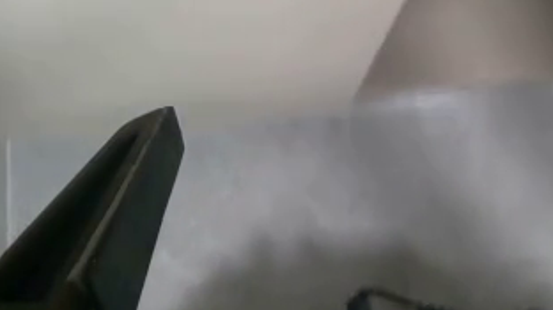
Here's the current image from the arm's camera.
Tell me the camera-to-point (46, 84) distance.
51.2 cm
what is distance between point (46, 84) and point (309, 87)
24.3 cm
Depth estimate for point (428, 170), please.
82.7 cm
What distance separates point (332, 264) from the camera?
78.2 cm
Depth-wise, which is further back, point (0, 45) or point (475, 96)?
point (475, 96)
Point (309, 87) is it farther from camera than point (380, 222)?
no
